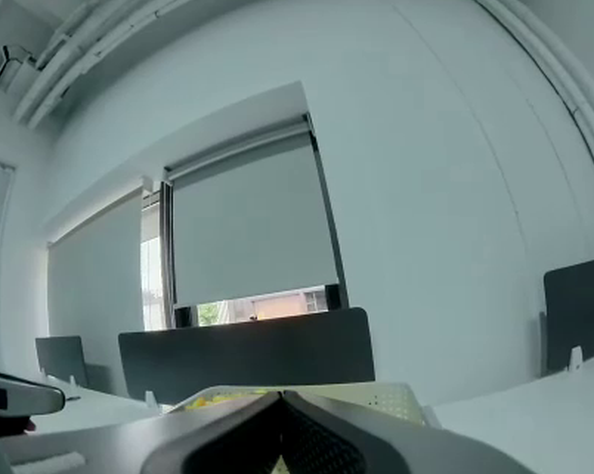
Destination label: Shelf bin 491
What distance is the basket @ [392, 399] from the camera at? 10.0 inches
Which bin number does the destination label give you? Bin 491
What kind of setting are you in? An indoor room, like an office
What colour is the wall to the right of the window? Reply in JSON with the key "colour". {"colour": "white"}
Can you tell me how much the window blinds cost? No, I can't tell the price of the blinds from this photo.
How much distance separates the camera from the point at [259, 384]? 17.0 inches
